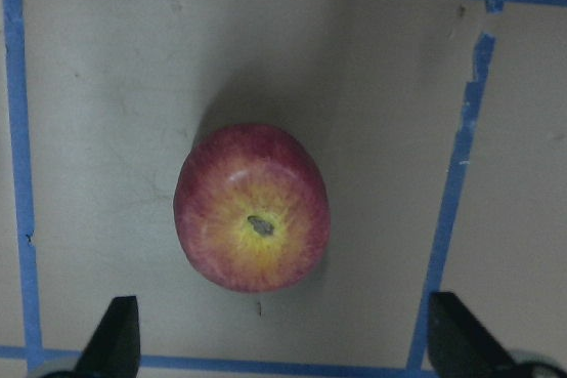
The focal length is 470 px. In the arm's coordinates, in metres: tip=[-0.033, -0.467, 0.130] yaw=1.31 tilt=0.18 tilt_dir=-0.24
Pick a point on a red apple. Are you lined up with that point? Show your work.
Red apple: pixel (251, 196)
Where the gripper would land: (271, 234)
Gap right in the picture ≈ -0.008 m
Gap up in the picture ≈ 0.019 m
Picture right, in the arm's axes = (cos(yaw), sin(yaw)) = (cos(1.31), sin(1.31)) = (0.258, 0.966)
Picture up, in the arm's axes = (-sin(yaw), cos(yaw)) = (-0.966, 0.258)
Move = gap right × picture right + gap up × picture up = -0.008 × (0.258, 0.966) + 0.019 × (-0.966, 0.258) = (-0.020, -0.003) m
Goal = tip + move = (-0.033, -0.467) + (-0.020, -0.003) = (-0.053, -0.470) m
Length of the move = √((-0.020)² + (-0.003)²) = 0.02022 m
Lined up (within 0.02 m)? 0.02022 ≥ 0.02, so no
